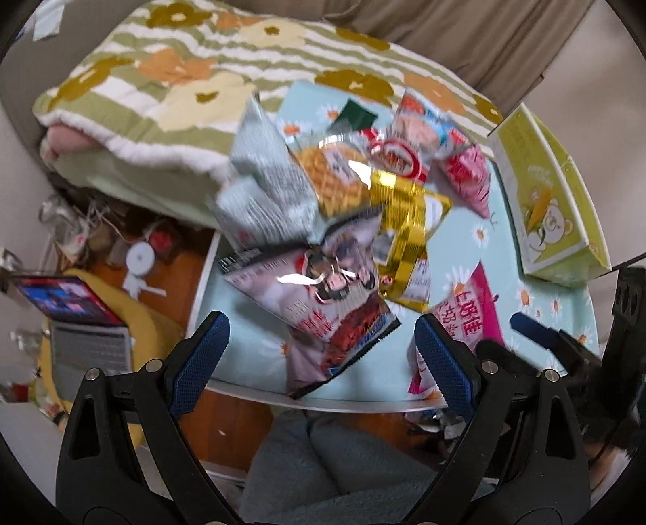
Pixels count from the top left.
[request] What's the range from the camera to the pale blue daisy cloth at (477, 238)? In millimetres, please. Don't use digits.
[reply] Three hundred one millimetres.
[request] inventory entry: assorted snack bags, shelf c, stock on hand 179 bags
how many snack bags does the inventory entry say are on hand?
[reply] the entry lists 179 bags on hand.
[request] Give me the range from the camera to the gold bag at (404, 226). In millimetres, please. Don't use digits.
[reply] Two hundred five millimetres.
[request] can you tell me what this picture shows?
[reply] a two-jawed gripper is held over a light blue daisy-patterned table piled with snack bags and a green box, next to a bed with a flowery striped cover and an open laptop off to the left.
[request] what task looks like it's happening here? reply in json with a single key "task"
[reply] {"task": "picking up or sorting snack packages on a small table with a gripper"}
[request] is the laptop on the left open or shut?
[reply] open, with its screen on
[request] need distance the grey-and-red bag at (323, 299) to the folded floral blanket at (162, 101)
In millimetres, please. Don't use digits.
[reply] Six hundred sixty-eight millimetres.
